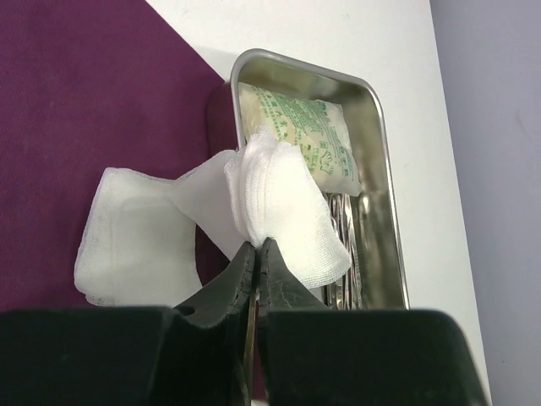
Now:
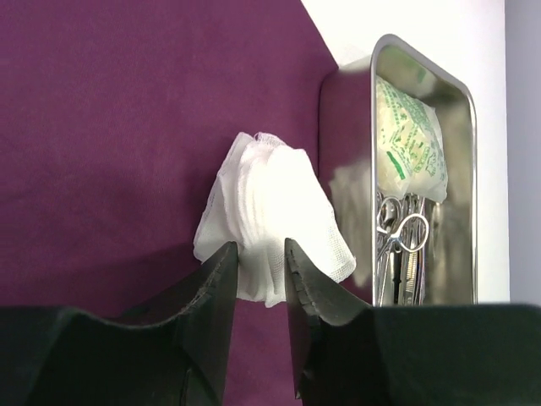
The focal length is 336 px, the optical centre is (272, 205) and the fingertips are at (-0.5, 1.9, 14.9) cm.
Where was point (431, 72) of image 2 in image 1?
[320, 75]
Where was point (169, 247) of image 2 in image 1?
[45, 286]
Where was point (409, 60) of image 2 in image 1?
[292, 68]
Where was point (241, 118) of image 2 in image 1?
[115, 152]
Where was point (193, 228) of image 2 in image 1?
[70, 264]
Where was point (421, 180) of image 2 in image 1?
[323, 179]
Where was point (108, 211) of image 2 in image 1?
out of view
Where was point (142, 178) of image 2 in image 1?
[5, 226]
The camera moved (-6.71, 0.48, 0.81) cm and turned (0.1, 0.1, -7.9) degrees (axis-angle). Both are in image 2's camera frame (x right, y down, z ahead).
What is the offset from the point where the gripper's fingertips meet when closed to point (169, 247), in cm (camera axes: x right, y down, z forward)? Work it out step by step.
In image 1: (45, 286)
Lens distortion: small
Corrected for the turn = (45, 286) rotated by (-0.1, -0.1, 7.9) degrees = (35, 255)
Shift in x = 35 - 169 = -134 px
Pixels from centre = 35 - 272 = -237 px
Depth = (focal length * move right - pixels from centre * move ahead) / shift = (336 * (-6.71) - (-237) * 0.81) / (-134) = (-2254.56 - (-191.97)) / (-134) = -2062.59 / (-134) = 15.4 cm
Right of the camera = (x - centre x) * depth / focal length = (169 - 272) * 15.4 / 336 = -4.7 cm
Down from the camera = (y - centre y) * depth / focal length = (247 - 205) * 15.4 / 336 = 1.9 cm
From the fingertips = (right, down, depth) - fingertips = (-4.7, 1.9, 15.4) - (-0.5, 1.9, 14.9) = (-4.2, 0.0, 0.5) cm
Would closing now pinch that exact spot? maybe
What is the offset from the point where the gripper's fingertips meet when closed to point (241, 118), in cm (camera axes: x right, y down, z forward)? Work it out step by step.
In image 1: (115, 152)
Lens distortion: small
Corrected for the turn = (115, 152) rotated by (-0.1, -0.1, 7.9) degrees = (123, 131)
Shift in x = 123 - 241 = -118 px
Pixels from centre = 123 - 272 = -149 px
Depth = (focal length * move right - pixels from centre * move ahead) / shift = (336 * (-6.71) - (-149) * 0.81) / (-118) = (-2254.56 - (-120.69)) / (-118) = -2133.87 / (-118) = 18.1 cm
Right of the camera = (x - centre x) * depth / focal length = (241 - 272) * 18.1 / 336 = -1.7 cm
Down from the camera = (y - centre y) * depth / focal length = (118 - 205) * 18.1 / 336 = -4.7 cm
From the fingertips = (right, down, depth) - fingertips = (-1.7, -4.7, 18.1) - (-0.5, 1.9, 14.9) = (-1.2, -6.6, 3.2) cm
Would closing now pinch that exact spot? no
